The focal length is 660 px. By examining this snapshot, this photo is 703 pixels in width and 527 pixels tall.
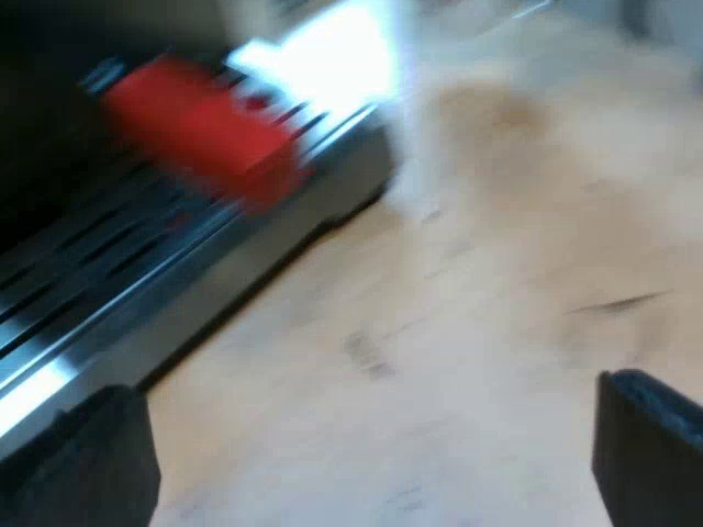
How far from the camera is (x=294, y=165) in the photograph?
0.535ft

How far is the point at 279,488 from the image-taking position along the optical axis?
294 mm

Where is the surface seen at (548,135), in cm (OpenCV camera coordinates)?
(13.8, -10.6, 49.1)

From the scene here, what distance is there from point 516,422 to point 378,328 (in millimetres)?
86

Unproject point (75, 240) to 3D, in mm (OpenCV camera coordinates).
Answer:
(-135, -18, 317)

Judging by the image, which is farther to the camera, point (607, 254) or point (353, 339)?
point (607, 254)

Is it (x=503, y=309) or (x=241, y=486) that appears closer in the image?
(x=241, y=486)

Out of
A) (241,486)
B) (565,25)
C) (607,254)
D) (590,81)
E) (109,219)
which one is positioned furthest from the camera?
(565,25)

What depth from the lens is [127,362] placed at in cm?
29.4

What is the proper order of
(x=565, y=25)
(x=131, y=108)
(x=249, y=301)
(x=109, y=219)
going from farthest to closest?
(x=565, y=25) > (x=249, y=301) > (x=109, y=219) > (x=131, y=108)

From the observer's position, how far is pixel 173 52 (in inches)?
16.11

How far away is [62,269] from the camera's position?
30.4 cm

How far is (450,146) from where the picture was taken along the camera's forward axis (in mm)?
474

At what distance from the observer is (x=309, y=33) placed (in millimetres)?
570

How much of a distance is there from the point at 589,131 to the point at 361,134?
19.8 centimetres

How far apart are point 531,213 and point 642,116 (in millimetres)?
158

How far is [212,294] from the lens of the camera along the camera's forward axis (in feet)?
1.077

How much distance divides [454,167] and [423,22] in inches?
8.12

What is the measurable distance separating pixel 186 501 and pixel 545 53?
0.468m

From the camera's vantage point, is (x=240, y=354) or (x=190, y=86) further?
(x=240, y=354)

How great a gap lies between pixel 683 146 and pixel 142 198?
0.381 m

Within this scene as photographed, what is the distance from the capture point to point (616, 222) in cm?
42.8

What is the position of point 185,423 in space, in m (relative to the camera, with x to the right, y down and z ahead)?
(-0.082, 0.067, 0.313)
